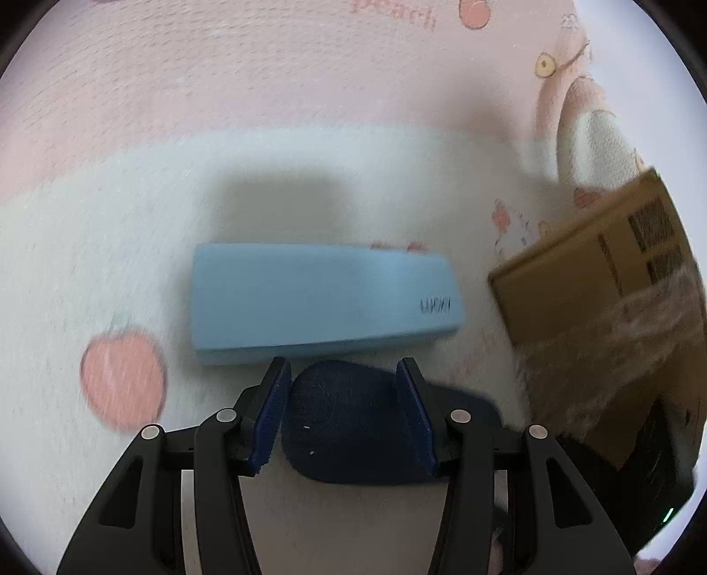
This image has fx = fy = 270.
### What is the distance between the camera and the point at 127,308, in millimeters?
112

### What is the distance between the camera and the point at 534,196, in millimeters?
356

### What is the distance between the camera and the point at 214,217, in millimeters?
149

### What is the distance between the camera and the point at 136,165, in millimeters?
128

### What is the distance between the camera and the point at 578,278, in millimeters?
160

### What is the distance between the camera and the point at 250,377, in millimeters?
133

